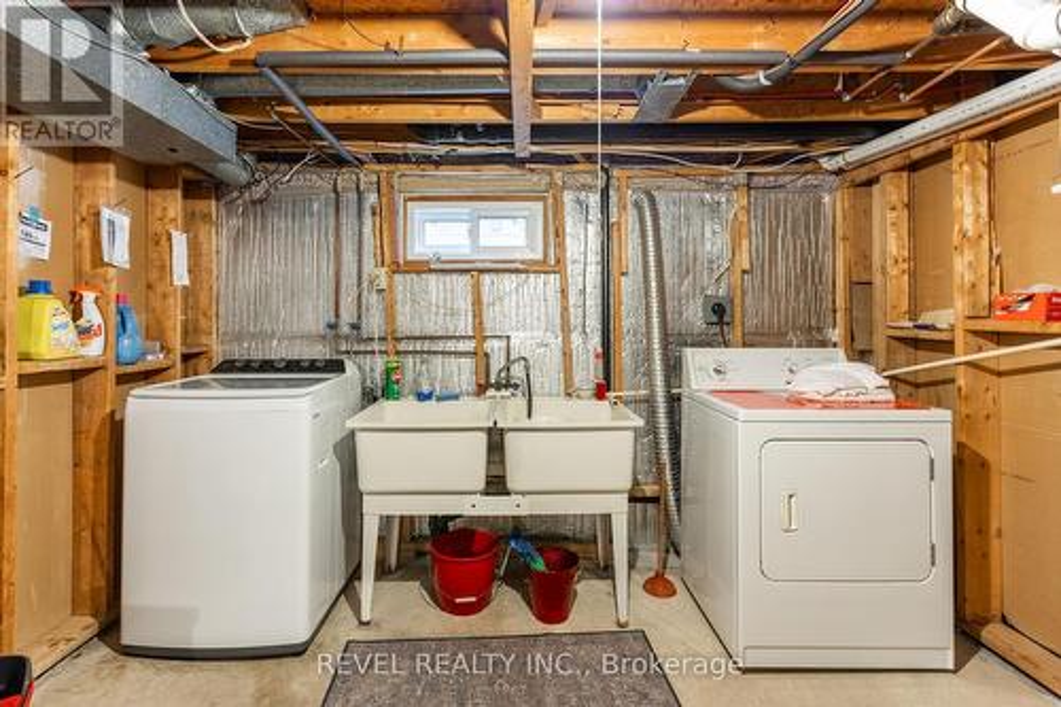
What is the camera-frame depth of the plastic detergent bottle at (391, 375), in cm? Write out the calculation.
Edges: (394, 355), (391, 400)
Physical size across the line of sight ≈ 21.9 cm
Size in pixels = √((394 − 391)² + (400 − 355)²) = 45 px
Focal length ≈ 550 px
Distance = focal length × physical size ÷ size in pixels = 550 × 21.9 ÷ 45 = 267.7 cm
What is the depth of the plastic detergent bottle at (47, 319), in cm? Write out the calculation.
Edges: (47, 279), (47, 360)
Physical size across the line of sight ≈ 27.6 cm
Size in pixels = 360 − 279 = 81 px
Distance = focal length × physical size ÷ size in pixels = 550 × 27.6 ÷ 81 = 187.4 cm
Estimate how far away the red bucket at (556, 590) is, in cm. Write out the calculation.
Edges: (557, 545), (548, 625)
Physical size across the line of sight ≈ 32.7 cm
Size in pixels = √((557 − 548)² + (625 − 545)²) = 81 px
Distance = focal length × physical size ÷ size in pixels = 550 × 32.7 ÷ 81 = 222.0 cm
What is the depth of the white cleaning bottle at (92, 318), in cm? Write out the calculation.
Edges: (83, 288), (95, 356)
Physical size across the line of sight ≈ 26.2 cm
Size in pixels = √((95 − 83)² + (356 − 288)²) = 69 px
Distance = focal length × physical size ÷ size in pixels = 550 × 26.2 ÷ 69 = 208.8 cm
